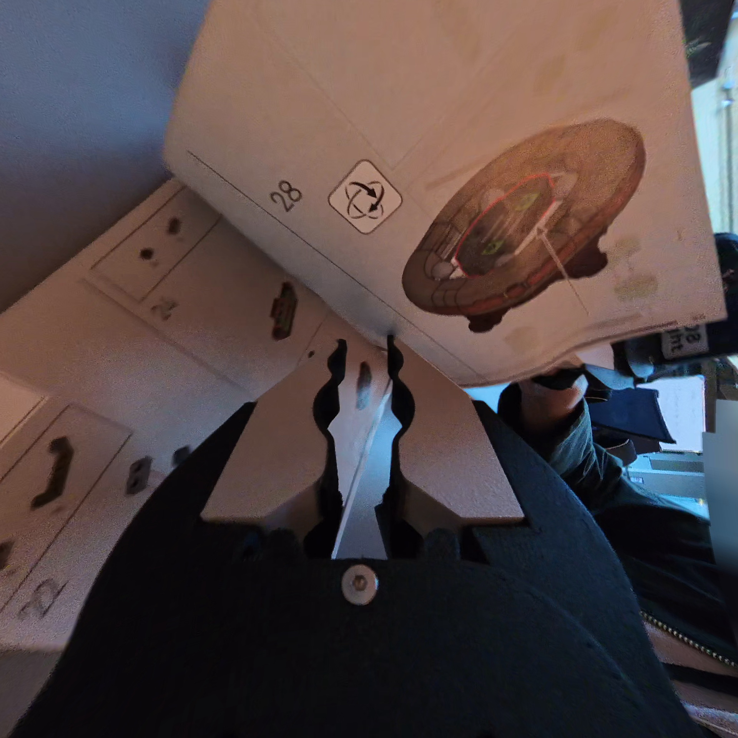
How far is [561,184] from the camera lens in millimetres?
90

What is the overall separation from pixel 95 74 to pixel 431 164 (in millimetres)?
130

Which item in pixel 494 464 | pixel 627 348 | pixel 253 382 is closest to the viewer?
pixel 494 464

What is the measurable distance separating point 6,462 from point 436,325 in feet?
0.485

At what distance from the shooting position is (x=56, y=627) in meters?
0.093

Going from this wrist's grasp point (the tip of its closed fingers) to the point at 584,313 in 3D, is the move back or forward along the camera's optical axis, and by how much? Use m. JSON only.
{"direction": "back", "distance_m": 0.032}

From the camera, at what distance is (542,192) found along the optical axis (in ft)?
0.302

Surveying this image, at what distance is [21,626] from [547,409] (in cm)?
35.4

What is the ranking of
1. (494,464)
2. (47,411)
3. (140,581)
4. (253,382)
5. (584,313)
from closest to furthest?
(140,581) < (494,464) < (47,411) < (584,313) < (253,382)

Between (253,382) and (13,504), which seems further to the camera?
(253,382)

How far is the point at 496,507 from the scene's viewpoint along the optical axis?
0.065 meters

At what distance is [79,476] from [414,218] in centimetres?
13.8

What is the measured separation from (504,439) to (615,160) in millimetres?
81

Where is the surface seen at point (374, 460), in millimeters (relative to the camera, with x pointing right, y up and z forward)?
(4, -65, 218)

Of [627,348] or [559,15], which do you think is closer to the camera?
[559,15]

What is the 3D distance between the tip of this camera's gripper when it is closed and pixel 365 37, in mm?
102

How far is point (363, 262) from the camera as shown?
121mm

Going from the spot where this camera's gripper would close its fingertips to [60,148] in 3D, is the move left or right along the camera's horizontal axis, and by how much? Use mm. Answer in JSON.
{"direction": "left", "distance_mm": 103}

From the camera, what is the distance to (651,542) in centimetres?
36.0

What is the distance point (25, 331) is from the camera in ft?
0.307

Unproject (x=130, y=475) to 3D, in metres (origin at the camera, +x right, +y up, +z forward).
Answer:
(-0.085, -0.038, 0.110)

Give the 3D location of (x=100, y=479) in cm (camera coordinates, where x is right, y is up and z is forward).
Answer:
(-9.0, -3.7, 10.4)

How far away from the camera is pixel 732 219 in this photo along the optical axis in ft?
12.350

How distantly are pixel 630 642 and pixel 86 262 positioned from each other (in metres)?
0.168

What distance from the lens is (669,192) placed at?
8.7 centimetres

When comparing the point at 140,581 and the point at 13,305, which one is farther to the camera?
the point at 13,305

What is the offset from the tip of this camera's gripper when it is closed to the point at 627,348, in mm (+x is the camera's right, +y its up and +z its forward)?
(189, 1, 73)
